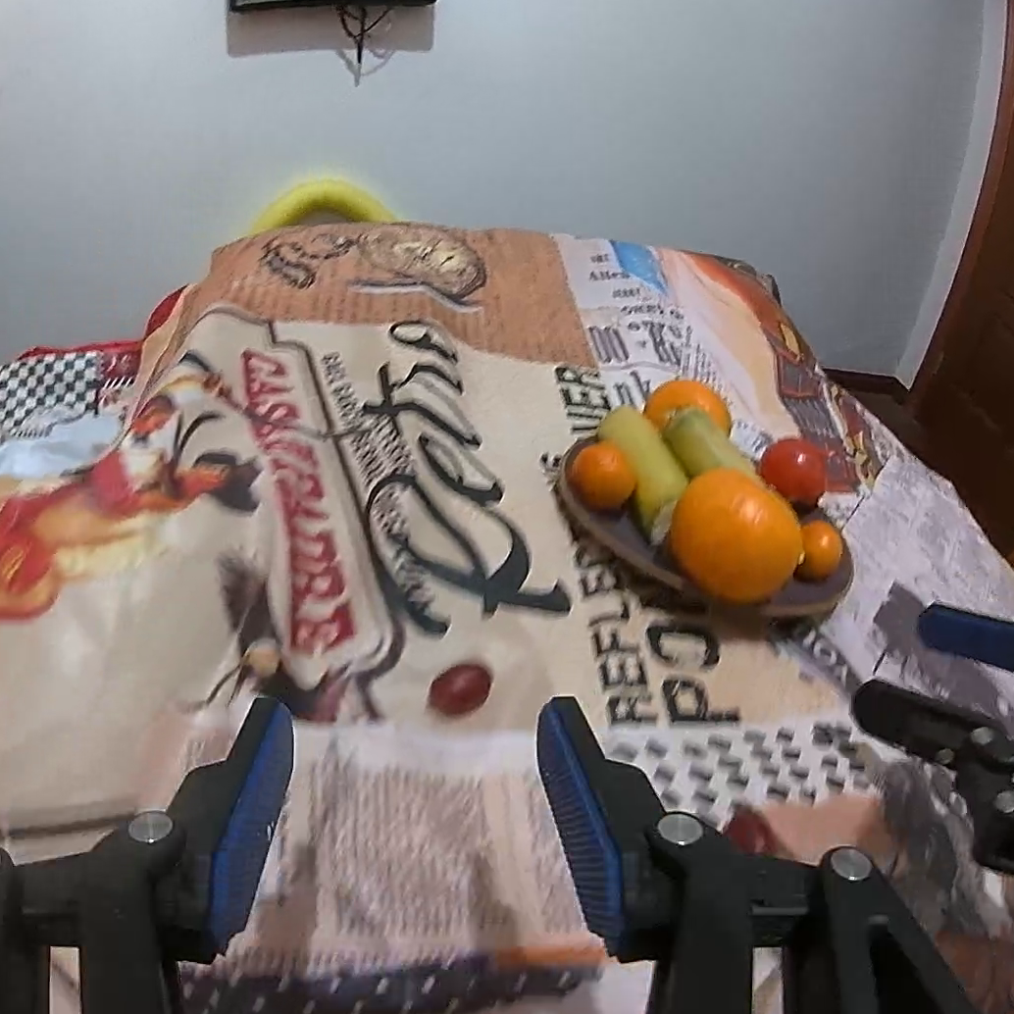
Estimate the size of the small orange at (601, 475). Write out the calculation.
Physical size ≈ 3.8 cm
Endpoints: (581, 450), (623, 503)
Apparent size = √((623 − 581)² + (503 − 450)²) = 68 px
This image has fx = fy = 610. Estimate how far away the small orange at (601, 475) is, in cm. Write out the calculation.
Depth = focal length × physical size / apparent size = 610 × 3.8 / 68 = 34.1 cm
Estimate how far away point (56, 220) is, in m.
0.991
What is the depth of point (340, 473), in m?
0.358
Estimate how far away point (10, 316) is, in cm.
111.3
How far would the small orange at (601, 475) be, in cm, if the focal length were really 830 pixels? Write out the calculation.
Depth = focal length × physical size / apparent size = 830 × 3.8 / 68 = 46.4 cm
